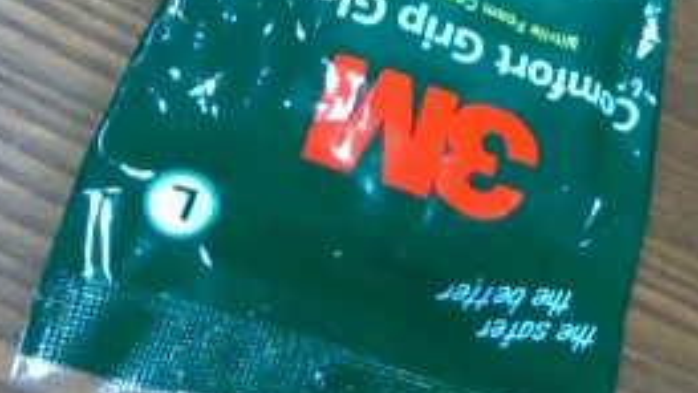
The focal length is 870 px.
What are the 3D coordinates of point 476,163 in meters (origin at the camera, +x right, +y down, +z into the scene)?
(0.033, -0.009, 0.221)

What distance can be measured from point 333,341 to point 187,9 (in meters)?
0.088

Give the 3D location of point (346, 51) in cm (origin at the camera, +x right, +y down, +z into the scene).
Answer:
(0.0, -3.7, 22.1)

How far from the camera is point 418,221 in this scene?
0.216 m

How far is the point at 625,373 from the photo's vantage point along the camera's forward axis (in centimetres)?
23.4

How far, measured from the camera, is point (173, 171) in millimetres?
213

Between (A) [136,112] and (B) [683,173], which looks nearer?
(A) [136,112]

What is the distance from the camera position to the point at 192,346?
8.28 inches

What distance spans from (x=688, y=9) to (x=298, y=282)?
154 millimetres

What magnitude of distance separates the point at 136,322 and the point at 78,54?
68 millimetres

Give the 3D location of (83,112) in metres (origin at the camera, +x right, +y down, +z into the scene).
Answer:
(-0.062, -0.020, 0.224)

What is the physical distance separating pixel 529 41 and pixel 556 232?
0.052 m

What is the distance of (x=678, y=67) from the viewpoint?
0.846 ft

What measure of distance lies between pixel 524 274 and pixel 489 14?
0.070 metres

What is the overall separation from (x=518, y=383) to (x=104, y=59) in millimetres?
130

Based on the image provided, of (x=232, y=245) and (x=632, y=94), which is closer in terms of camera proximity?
(x=232, y=245)

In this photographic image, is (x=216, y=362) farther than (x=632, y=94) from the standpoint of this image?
No

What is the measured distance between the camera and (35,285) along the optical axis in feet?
0.704

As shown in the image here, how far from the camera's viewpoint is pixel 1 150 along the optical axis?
0.219 meters

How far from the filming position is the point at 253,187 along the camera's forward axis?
0.214 metres

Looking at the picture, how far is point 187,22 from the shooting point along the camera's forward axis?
219mm
